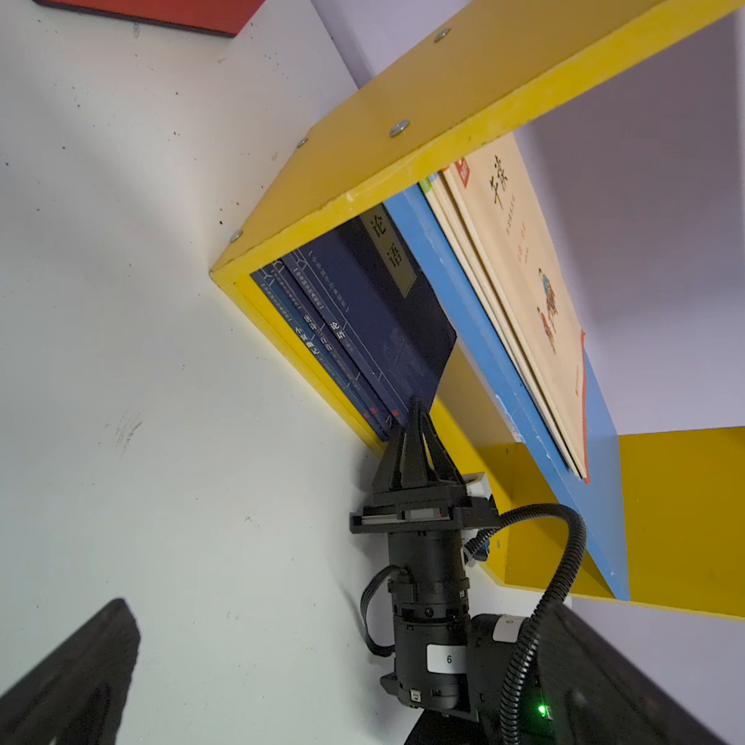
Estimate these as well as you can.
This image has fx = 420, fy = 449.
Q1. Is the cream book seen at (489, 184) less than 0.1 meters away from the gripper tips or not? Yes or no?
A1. No.

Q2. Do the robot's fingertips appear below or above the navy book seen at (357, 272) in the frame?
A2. Below.

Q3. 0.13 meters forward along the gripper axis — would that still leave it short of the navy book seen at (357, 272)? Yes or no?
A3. Yes.

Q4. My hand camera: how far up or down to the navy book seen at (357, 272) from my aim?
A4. Up: 0.009 meters.

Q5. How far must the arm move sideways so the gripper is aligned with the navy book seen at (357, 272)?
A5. Right: 0.015 meters.

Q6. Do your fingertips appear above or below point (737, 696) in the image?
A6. Above.

